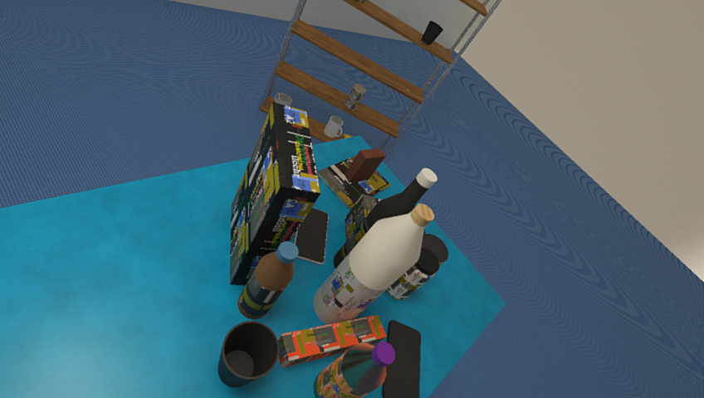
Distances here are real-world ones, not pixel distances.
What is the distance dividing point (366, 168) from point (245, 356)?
21.11 inches

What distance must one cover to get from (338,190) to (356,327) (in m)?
0.366

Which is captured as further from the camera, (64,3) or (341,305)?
(64,3)

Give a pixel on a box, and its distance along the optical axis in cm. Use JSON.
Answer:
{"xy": [328, 340], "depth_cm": 63.9}

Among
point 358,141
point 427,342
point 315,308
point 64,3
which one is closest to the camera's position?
point 315,308

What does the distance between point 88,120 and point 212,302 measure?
1.482m

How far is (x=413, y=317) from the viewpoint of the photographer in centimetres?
80.4

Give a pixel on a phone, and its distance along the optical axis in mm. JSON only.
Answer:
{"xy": [312, 237], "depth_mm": 805}

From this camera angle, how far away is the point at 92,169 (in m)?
1.513

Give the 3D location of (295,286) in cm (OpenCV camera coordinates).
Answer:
(-11.0, 16.9, 71.9)

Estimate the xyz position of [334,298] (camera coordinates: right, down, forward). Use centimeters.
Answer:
(-3.1, 17.6, 65.3)

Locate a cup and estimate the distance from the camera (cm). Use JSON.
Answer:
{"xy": [247, 353], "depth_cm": 59.7}

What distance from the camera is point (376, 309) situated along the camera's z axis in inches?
30.43

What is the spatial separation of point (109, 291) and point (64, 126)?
1.397m

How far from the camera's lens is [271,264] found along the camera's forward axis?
54.9 centimetres

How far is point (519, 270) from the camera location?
8.062 ft

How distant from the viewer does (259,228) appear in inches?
21.46

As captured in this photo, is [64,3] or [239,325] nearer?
[239,325]

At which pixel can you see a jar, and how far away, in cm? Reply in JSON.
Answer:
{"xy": [415, 275], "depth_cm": 74.5}

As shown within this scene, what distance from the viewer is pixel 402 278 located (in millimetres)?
769

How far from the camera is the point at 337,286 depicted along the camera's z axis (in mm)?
640
